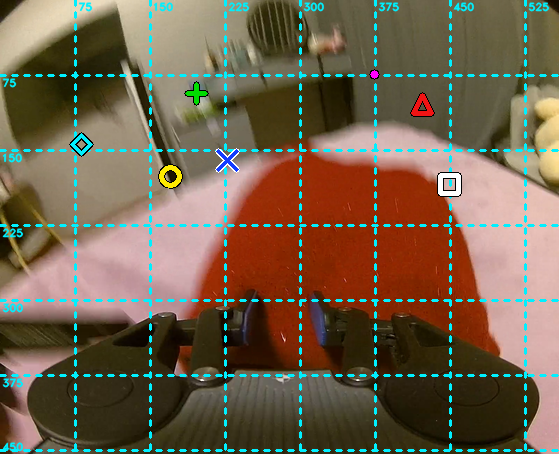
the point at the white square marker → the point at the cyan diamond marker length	6.2ft
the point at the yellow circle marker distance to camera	4.6ft
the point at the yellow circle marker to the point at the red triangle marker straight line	4.7ft
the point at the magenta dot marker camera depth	4.1ft
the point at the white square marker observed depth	1.1ft
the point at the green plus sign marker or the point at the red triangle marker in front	The point at the red triangle marker
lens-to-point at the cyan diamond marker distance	4.1ft
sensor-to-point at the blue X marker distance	4.4ft
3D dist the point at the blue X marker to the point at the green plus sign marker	1.7ft
